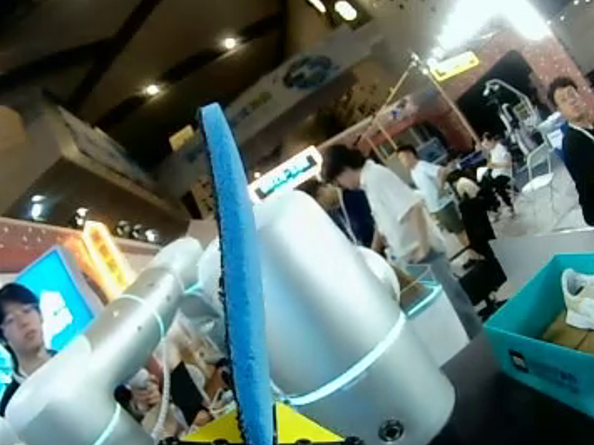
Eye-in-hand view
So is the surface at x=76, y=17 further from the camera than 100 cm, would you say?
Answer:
Yes.
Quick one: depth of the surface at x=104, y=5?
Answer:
132.8 in.
